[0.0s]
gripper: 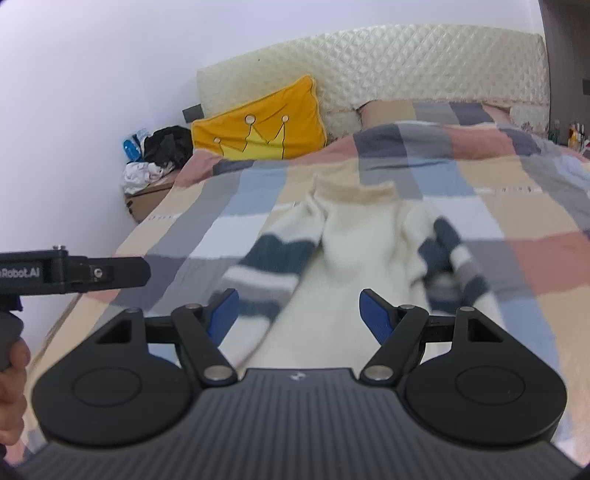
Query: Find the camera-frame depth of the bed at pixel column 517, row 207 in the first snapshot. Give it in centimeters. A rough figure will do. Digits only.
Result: 56
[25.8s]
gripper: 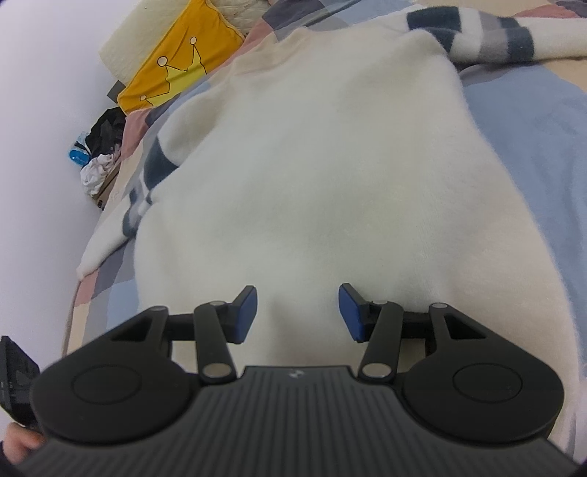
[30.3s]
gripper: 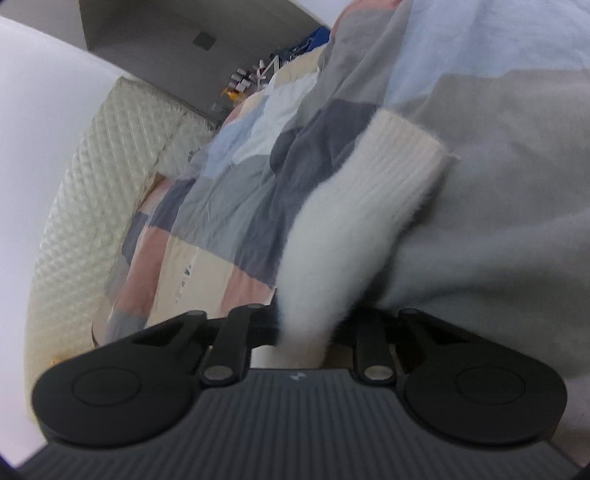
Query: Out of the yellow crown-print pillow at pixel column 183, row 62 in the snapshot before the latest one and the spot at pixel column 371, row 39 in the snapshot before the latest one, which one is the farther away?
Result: yellow crown-print pillow at pixel column 183, row 62 in the snapshot before the latest one
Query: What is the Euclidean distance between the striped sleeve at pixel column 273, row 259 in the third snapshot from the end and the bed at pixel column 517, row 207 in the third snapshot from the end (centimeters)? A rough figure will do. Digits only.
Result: 64
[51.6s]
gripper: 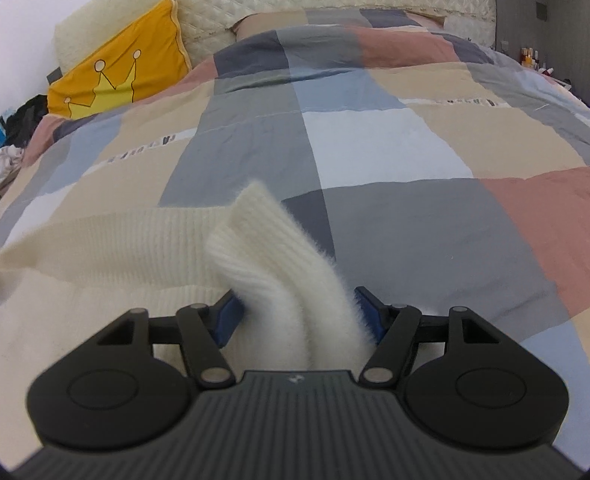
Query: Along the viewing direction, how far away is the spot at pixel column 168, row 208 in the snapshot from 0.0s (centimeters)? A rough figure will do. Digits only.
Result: 98
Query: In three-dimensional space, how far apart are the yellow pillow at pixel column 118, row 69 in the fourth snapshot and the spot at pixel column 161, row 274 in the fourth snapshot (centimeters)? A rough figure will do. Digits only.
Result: 92
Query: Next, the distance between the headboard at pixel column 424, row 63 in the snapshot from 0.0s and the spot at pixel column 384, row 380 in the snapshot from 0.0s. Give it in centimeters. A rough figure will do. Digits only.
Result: 135
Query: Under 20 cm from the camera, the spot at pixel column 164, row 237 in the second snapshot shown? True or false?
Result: False
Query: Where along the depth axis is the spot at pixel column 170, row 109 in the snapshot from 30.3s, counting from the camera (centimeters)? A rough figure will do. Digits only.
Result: 98
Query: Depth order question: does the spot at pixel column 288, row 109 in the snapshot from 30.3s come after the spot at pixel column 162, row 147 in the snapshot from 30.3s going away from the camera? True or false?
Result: False
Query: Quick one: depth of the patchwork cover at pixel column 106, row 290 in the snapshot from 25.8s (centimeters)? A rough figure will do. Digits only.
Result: 46
